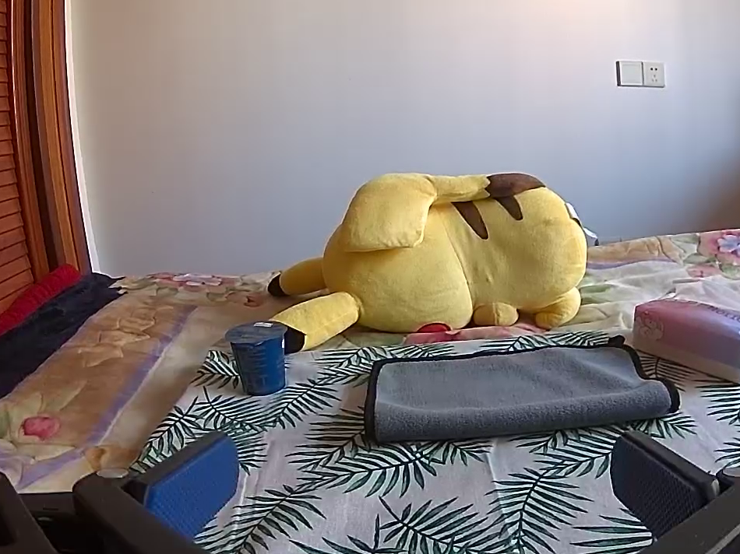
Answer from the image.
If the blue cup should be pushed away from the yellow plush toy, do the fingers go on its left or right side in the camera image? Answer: Right
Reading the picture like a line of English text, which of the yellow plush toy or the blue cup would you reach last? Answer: The yellow plush toy
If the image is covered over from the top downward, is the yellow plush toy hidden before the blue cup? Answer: Yes
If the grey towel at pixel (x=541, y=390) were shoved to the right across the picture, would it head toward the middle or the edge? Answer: The edge
